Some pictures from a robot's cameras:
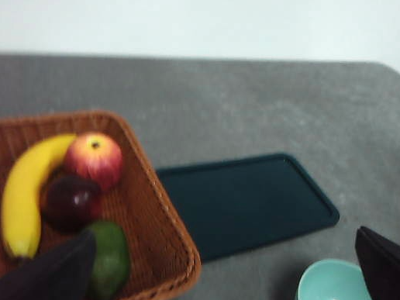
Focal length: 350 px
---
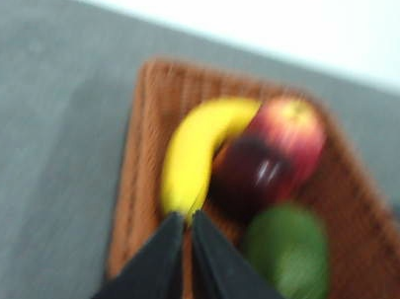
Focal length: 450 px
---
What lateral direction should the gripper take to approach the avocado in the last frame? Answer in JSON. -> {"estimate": "right"}
